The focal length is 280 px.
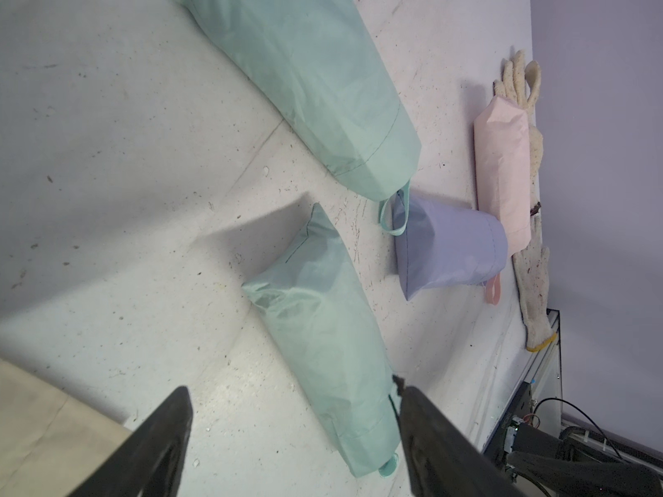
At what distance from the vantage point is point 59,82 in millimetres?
104

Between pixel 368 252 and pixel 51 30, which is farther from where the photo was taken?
pixel 368 252

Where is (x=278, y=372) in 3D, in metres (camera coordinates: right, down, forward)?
(-0.037, 0.079, 0.188)

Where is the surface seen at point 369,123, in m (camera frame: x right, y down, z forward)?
(0.022, -0.071, 0.173)

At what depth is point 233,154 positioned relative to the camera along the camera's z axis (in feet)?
0.518

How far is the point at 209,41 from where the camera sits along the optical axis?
144 mm

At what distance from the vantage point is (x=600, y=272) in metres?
0.587

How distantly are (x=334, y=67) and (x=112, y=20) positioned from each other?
107mm

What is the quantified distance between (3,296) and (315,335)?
0.139 meters

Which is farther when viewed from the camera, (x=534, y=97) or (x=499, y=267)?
(x=534, y=97)

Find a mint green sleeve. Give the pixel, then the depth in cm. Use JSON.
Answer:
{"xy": [323, 335], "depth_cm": 16.4}

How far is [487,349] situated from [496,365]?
0.045 m

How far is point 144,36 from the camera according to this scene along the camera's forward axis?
124 millimetres

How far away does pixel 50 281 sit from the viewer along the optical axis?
0.107m

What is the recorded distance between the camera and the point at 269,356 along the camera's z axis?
0.601ft

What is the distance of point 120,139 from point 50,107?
0.026 metres

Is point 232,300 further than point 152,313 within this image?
Yes

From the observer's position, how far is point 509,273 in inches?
18.39
